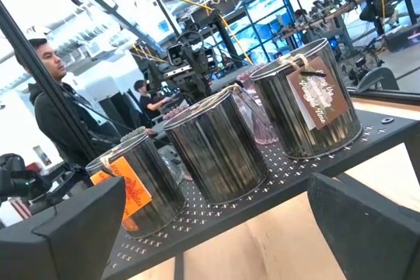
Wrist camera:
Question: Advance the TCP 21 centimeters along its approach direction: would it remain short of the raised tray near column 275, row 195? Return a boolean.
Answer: false

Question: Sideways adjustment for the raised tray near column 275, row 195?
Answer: Maybe 2.2 inches to the right.

